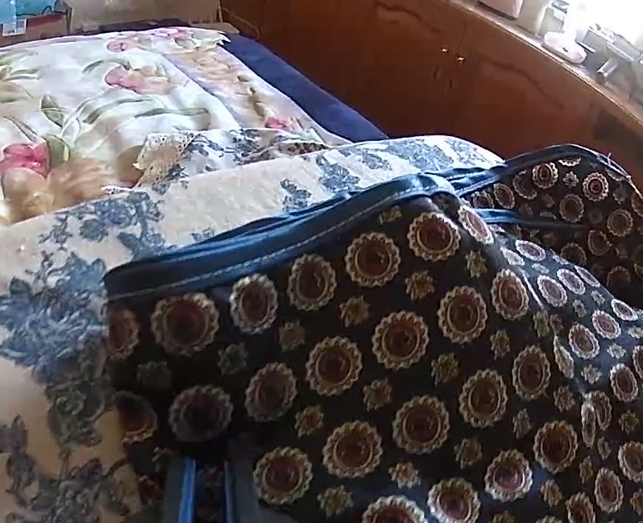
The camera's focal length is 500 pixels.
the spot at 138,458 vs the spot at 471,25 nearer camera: The spot at 138,458.
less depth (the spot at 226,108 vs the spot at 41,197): The spot at 41,197.
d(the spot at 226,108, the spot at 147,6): 1.213 m.
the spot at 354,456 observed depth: 0.129 m.
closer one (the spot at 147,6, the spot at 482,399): The spot at 482,399.
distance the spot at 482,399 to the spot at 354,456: 0.044 m.
